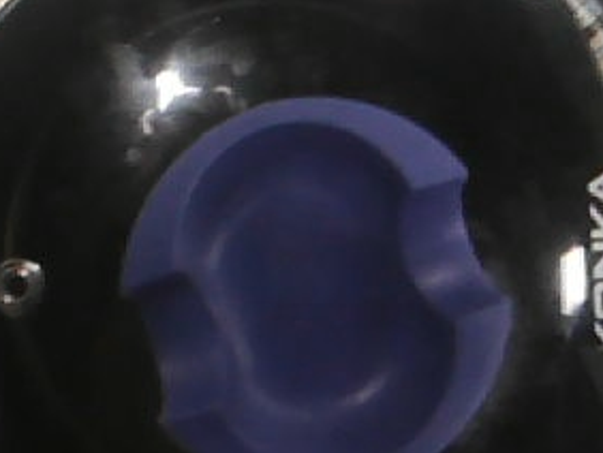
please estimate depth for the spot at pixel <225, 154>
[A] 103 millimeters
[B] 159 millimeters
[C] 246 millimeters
B
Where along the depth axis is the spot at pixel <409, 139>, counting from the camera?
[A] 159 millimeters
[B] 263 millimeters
A
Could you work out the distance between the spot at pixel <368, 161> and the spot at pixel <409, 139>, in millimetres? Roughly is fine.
7 millimeters
